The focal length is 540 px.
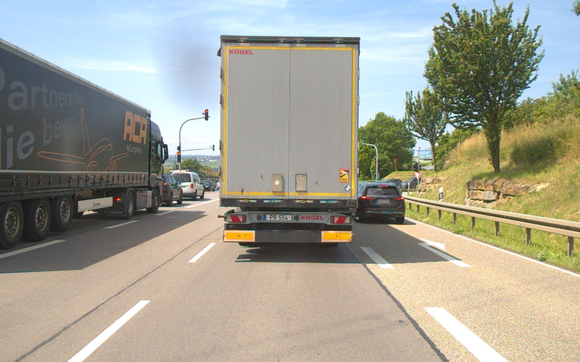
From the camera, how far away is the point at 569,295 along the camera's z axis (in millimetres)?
7335

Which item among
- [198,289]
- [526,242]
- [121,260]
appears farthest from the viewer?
[526,242]

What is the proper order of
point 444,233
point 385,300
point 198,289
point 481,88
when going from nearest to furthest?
point 385,300, point 198,289, point 444,233, point 481,88

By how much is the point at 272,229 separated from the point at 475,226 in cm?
903

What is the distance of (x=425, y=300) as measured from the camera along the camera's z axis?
23.0ft

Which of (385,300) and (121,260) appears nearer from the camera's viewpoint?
(385,300)

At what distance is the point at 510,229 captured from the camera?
17.3m

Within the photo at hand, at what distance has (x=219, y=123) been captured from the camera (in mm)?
9706

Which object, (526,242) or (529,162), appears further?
(529,162)

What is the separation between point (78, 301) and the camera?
21.8ft

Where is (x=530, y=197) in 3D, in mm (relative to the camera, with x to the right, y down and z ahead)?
(8757, 582, 19508)

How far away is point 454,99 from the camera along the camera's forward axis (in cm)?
2321

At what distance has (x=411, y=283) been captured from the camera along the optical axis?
26.4 feet

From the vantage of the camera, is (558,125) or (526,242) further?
(558,125)

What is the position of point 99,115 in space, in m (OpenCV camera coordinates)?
(-5.51, -1.82, 15.57)

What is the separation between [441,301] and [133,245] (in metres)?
7.45

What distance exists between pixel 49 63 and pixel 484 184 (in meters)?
17.3

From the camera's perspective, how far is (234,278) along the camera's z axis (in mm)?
8348

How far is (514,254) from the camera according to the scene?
37.7ft

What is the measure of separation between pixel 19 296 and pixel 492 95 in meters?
18.9

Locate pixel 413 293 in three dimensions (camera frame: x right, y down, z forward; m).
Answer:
(1.68, 1.46, 7.30)

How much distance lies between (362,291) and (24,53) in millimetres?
8597

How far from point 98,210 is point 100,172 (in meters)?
3.76
